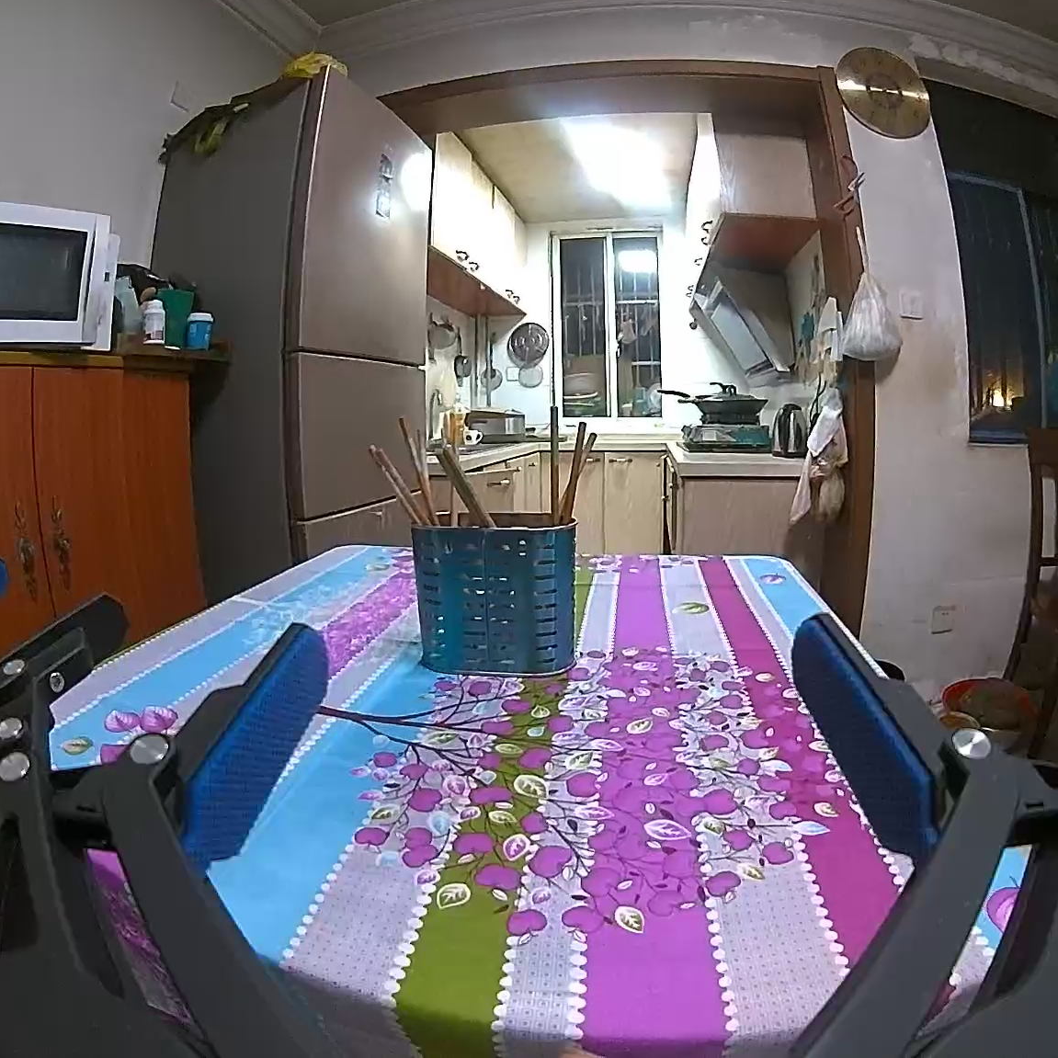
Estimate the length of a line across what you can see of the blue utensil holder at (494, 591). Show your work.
Actual span ≈ 14.2 cm
Edge pixels: (417, 594), (573, 594)
Span in the image = 573 − 417 = 156 px
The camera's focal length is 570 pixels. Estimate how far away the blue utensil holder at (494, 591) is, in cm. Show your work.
Depth = focal length × actual span / span in the image = 570 × 14.2 / 156 = 51.9 cm
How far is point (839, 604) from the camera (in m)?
1.654
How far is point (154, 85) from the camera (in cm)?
99.2
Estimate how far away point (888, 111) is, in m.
1.337
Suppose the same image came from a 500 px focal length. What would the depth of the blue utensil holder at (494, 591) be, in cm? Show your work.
Depth = focal length × actual span / span in the image = 500 × 14.2 / 156 = 45.5 cm
